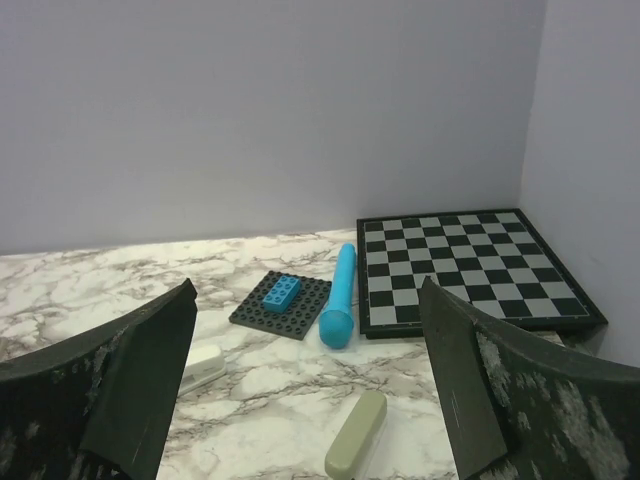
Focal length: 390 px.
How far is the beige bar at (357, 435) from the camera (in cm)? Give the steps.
Physical size ≈ 3.2 cm
Endpoints: (341, 427), (371, 443)
Apparent size = √((371 - 341)² + (443 - 427)²) = 34 px
Distance = focal length × physical size / apparent size = 390 × 3.2 / 34 = 36.7 cm
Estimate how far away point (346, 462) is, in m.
0.356
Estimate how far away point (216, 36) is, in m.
0.636
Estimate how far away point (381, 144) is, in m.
0.722
